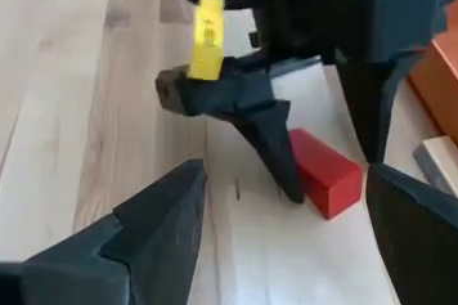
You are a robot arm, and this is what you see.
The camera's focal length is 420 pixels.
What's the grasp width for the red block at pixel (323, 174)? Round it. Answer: 3 centimetres
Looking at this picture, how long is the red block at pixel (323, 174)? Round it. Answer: 6 centimetres
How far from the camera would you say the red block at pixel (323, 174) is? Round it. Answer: 25 centimetres
